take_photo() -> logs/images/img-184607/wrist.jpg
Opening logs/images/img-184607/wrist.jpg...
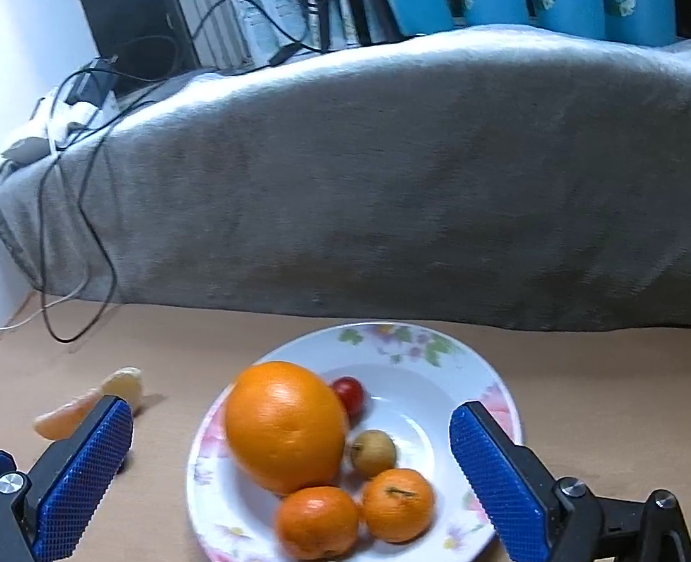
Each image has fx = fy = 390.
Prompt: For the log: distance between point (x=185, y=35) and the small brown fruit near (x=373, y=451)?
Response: 1052 millimeters

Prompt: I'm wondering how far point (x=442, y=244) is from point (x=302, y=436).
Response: 144 millimeters

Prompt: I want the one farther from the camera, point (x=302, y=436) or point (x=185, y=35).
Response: point (x=185, y=35)

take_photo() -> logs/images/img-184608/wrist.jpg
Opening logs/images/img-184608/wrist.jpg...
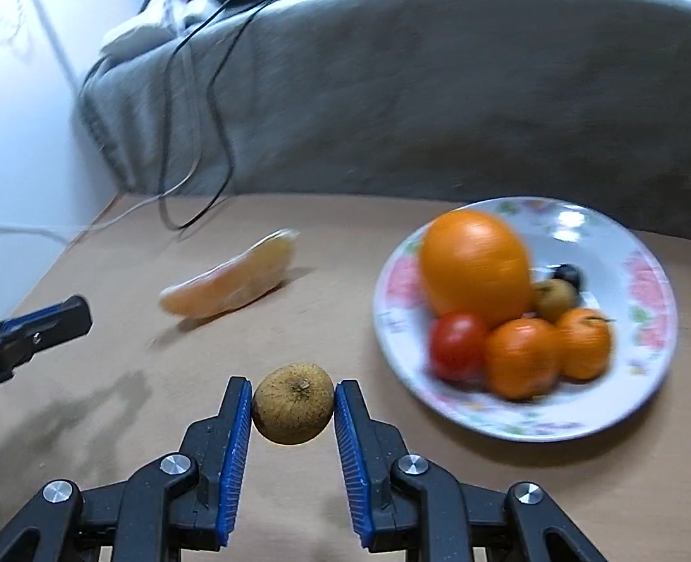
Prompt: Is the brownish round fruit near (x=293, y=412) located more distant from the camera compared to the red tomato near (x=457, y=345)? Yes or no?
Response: no

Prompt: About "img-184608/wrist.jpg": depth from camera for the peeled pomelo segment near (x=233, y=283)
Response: 274 millimeters

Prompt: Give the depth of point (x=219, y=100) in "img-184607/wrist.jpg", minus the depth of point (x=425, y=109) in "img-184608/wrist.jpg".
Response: -54 millimeters

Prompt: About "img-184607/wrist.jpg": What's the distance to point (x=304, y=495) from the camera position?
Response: 158 millimeters

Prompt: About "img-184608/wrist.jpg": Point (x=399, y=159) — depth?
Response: 318 millimeters

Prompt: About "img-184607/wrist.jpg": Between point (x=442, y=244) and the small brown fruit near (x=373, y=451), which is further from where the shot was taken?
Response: point (x=442, y=244)

